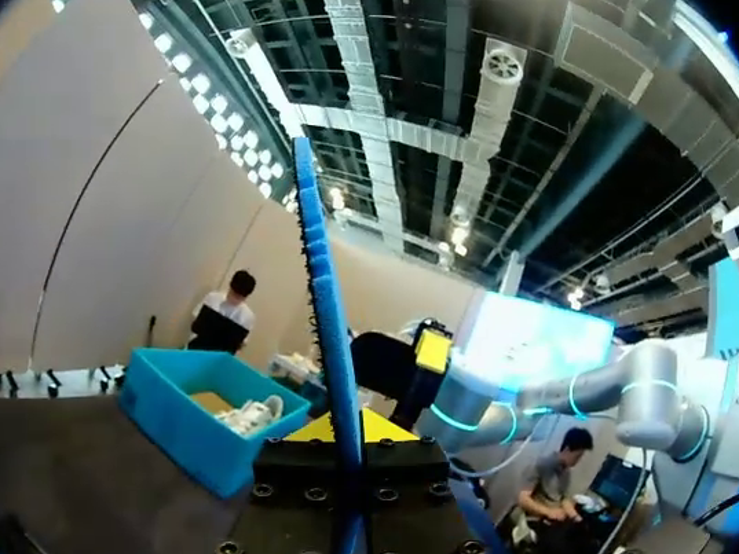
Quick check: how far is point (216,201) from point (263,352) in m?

1.51 m

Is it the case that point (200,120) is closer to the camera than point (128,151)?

no

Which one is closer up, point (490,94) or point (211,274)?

point (211,274)

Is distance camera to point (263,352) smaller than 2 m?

no

